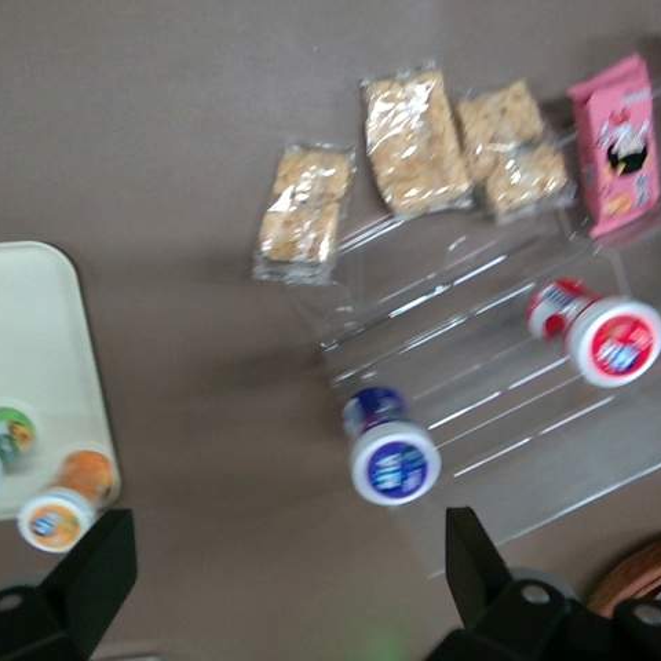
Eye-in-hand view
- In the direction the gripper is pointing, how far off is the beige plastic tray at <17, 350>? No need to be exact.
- 32 centimetres.
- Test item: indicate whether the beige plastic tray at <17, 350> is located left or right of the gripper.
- Left.
